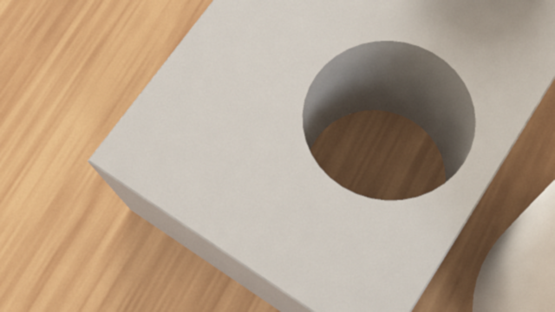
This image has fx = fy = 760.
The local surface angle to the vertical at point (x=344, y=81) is 0 deg.
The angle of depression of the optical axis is 71 deg.
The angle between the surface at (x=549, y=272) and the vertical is 0 deg.
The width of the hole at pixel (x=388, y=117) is 4.9 cm.
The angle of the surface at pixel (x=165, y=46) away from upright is 90 deg.
